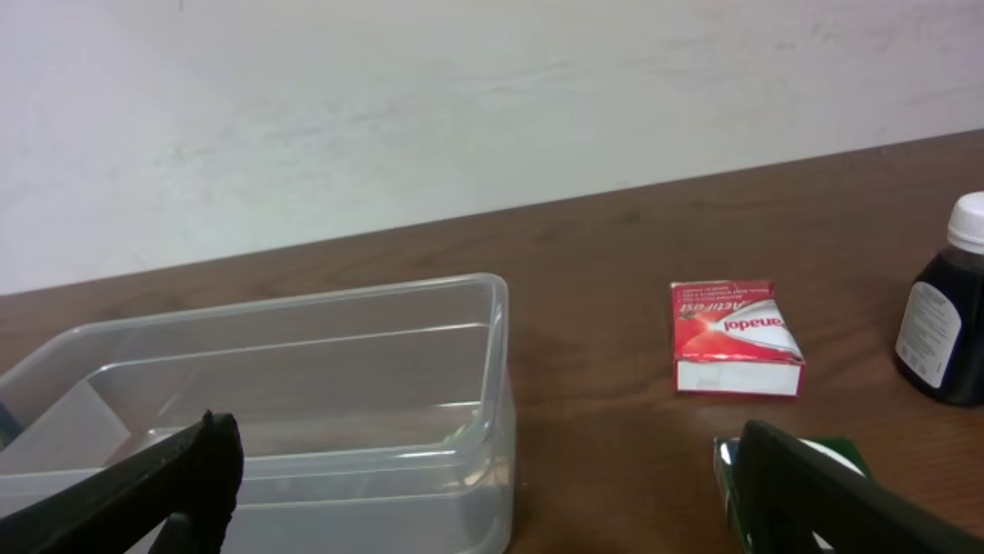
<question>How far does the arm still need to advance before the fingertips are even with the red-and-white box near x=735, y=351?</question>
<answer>17.8cm in the pointing direction.</answer>
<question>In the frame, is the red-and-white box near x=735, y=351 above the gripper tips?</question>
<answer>Yes.</answer>
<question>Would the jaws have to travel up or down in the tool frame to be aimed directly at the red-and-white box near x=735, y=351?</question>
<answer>It's down in the gripper's frame.</answer>
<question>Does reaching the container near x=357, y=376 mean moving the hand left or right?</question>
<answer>The container near x=357, y=376? left.</answer>
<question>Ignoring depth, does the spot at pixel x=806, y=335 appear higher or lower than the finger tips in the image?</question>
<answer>The spot at pixel x=806, y=335 is higher in the image.</answer>
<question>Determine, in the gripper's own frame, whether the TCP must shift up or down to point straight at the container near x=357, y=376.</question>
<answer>Go down.</answer>
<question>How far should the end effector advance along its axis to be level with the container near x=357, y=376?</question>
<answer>20.3cm along the approach axis.</answer>
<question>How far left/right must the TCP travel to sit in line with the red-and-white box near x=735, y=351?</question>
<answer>Looks like 14.6cm right.</answer>
